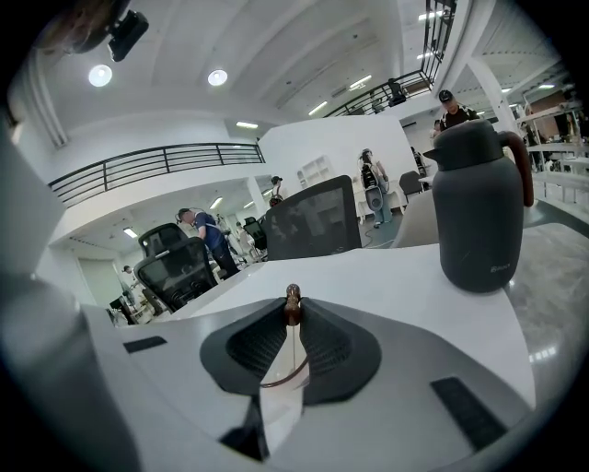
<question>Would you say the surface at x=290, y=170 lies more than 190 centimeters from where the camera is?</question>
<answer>Yes.</answer>
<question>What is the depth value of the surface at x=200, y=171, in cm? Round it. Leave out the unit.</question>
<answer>291</answer>
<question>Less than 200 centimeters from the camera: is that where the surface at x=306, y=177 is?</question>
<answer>No.</answer>
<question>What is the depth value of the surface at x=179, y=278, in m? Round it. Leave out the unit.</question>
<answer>0.73</answer>
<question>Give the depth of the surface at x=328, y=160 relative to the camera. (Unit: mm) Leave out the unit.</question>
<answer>3094</answer>
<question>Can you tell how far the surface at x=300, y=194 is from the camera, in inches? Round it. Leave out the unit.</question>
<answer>23</answer>
